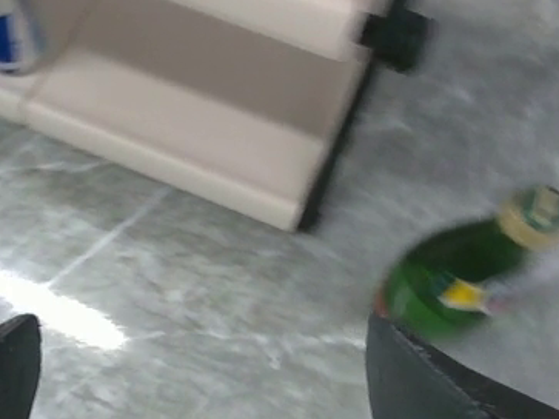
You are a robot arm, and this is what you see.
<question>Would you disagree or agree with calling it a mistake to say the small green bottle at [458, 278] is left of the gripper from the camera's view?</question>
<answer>agree</answer>
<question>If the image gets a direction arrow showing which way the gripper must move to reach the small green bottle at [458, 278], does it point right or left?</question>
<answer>right</answer>
